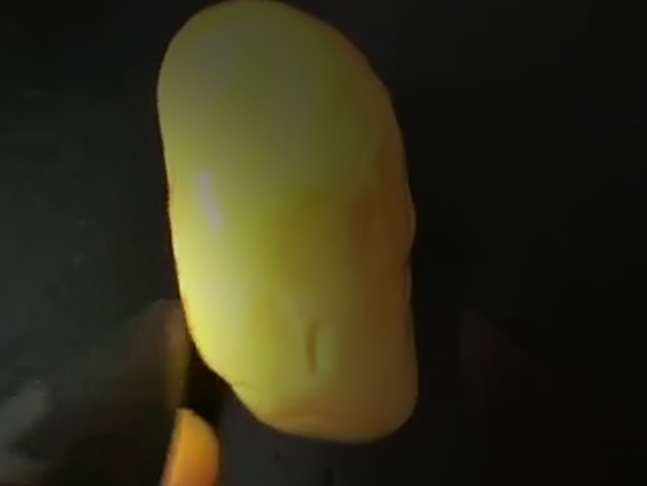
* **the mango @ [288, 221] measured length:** 106 mm
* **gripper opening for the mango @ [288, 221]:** 59 mm
